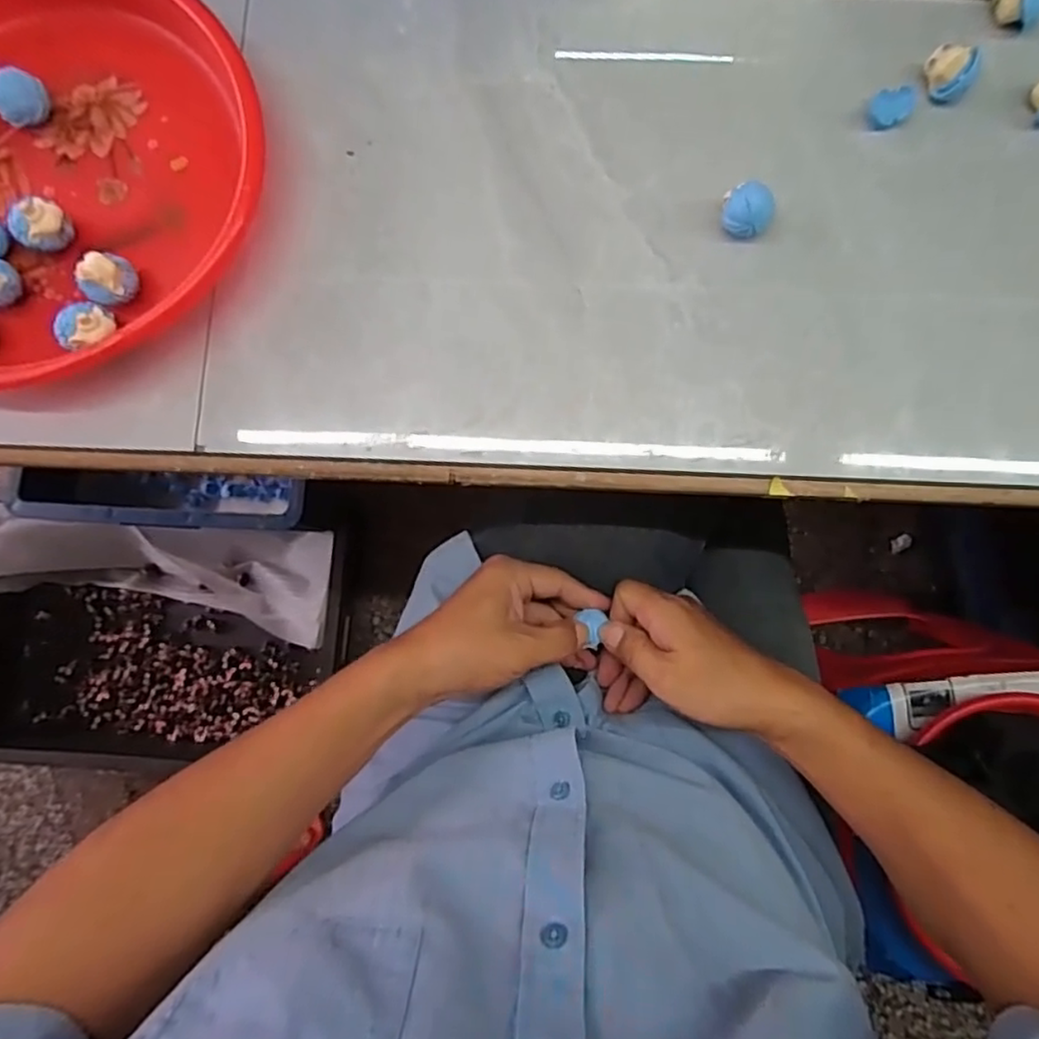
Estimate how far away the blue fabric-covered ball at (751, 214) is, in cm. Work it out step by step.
Edges: (747, 181), (747, 240)
True size ≈ 3.3 cm
Apparent size = 240 − 181 = 59 px
Focal length ≈ 650 px
Depth = focal length × true size ÷ apparent size = 650 × 3.3 ÷ 59 = 36.4 cm
